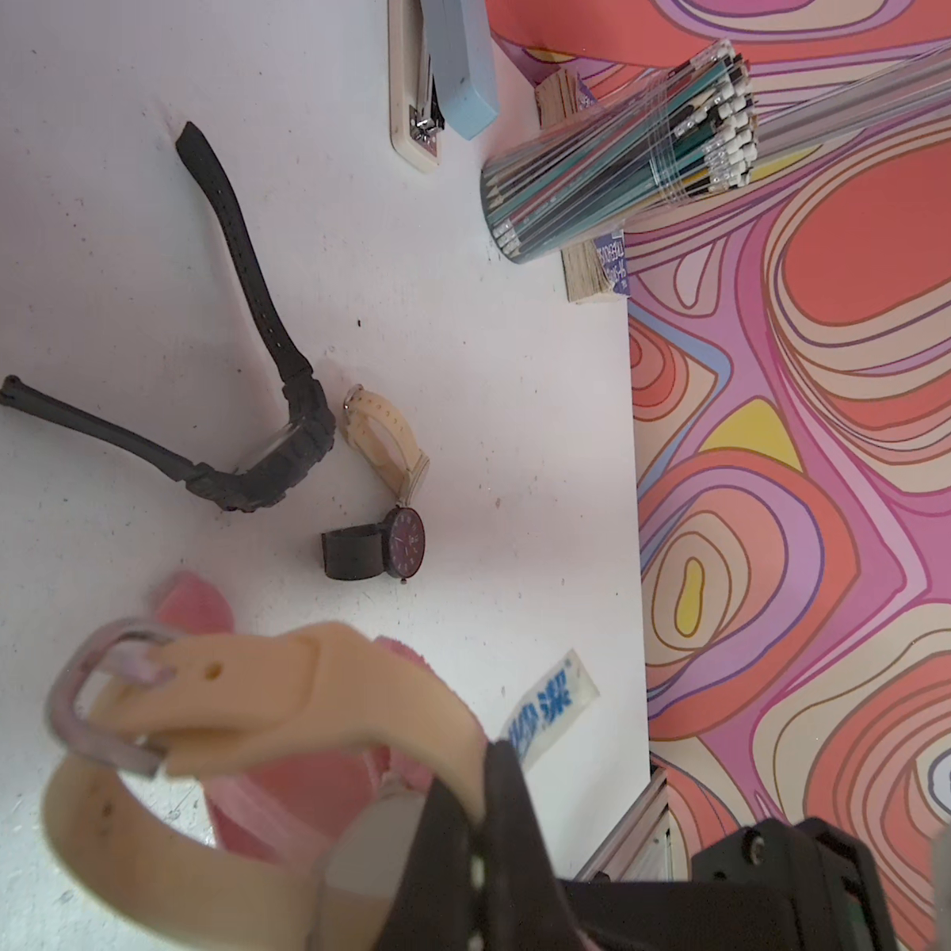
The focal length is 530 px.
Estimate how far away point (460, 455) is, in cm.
39.1
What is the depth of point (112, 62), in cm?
21.9
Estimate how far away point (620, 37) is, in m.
0.52
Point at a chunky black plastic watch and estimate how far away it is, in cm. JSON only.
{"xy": [246, 490], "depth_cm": 21.7}
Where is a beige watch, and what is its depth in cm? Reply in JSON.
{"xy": [372, 418], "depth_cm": 29.5}
